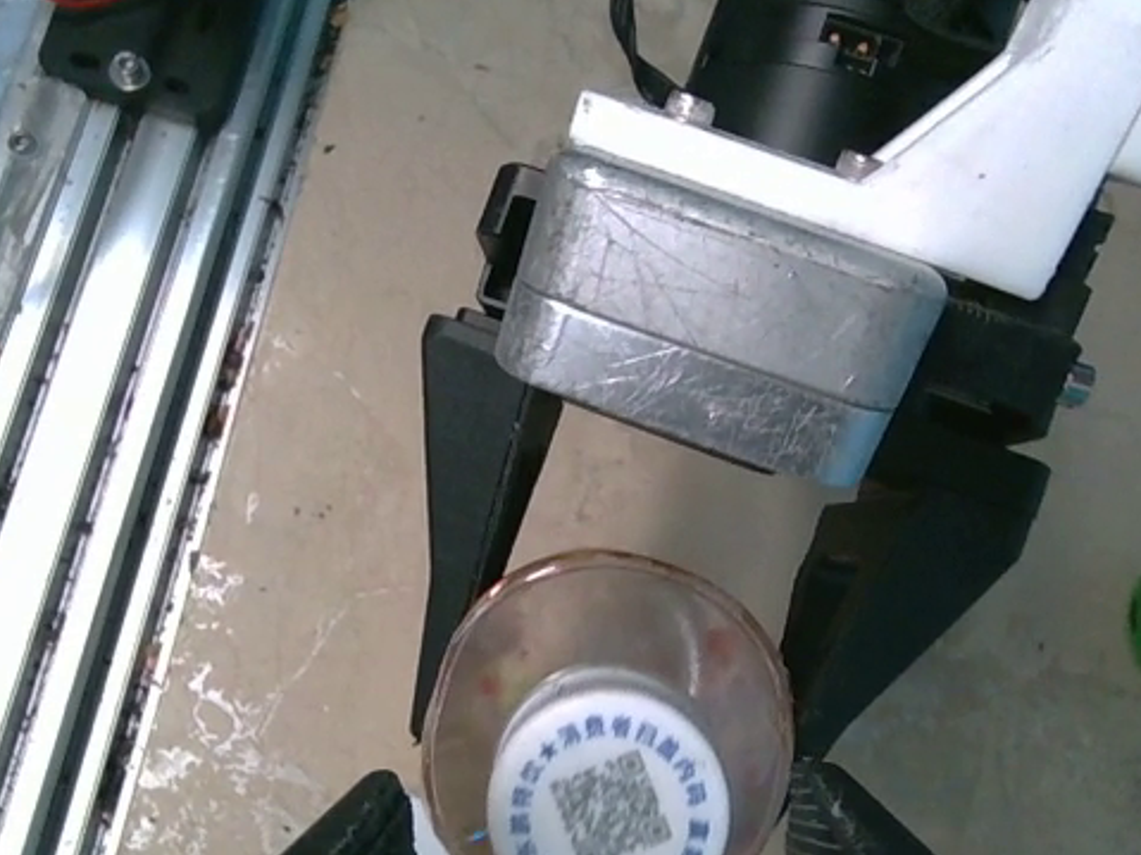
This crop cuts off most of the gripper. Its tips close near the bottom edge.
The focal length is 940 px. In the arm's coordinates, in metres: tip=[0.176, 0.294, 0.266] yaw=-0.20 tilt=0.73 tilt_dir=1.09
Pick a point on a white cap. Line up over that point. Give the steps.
White cap: at (606, 789)
Where the gripper would land: (571, 799)
Error right in the image ≈ 0.004 m
Error up in the image ≈ 0.001 m
Image right, in the arm's axes = (cos(yaw), sin(yaw)) = (cos(-0.20), sin(-0.20)) = (0.980, -0.199)
Image up, in the arm's axes = (-sin(yaw), cos(yaw)) = (0.199, 0.980)
Move = error right * image right + error up * image up = 0.004 * (0.980, -0.199) + 0.001 * (0.199, 0.980) = (0.004, 0.000) m
Target = tip + move = (0.176, 0.294) + (0.004, 0.000) = (0.180, 0.294) m
Length of the move = sqrt(0.004^2 + 0.000^2) = 0.004 m
Lined up before moving (within 0.02 m)? 0.004 < 0.02, so yes
